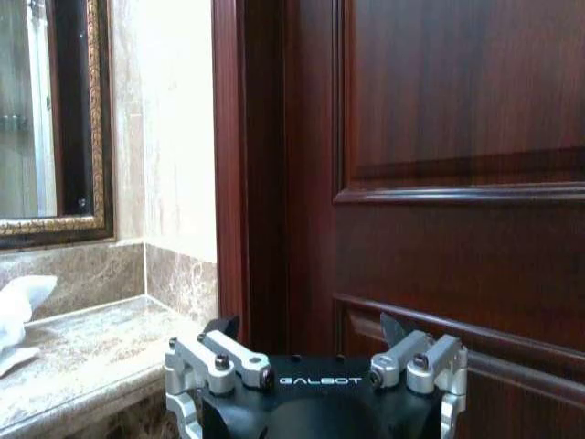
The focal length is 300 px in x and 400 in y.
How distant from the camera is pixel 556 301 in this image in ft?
1.12

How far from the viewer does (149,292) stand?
822 mm

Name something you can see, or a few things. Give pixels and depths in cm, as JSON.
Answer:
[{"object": "towel", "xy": [18, 307], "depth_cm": 52.6}]

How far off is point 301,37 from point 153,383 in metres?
0.52

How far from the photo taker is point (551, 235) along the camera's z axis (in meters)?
0.34

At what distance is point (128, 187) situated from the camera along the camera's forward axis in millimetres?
811

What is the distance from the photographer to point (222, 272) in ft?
1.81

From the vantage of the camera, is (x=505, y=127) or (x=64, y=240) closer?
(x=505, y=127)

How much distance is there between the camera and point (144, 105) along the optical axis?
0.84 m

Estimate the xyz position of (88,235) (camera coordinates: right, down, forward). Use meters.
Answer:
(-0.519, 0.017, 0.743)

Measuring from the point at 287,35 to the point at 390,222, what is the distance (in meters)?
0.34

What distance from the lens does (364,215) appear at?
49.4cm

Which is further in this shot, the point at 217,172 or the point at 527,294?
the point at 217,172

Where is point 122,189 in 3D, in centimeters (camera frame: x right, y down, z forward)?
(-46.1, -7.4, 79.5)

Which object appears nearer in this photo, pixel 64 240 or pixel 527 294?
pixel 527 294

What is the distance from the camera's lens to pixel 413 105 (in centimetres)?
43.1

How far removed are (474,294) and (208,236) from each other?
19.93 inches

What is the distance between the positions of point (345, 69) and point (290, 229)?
24.4cm
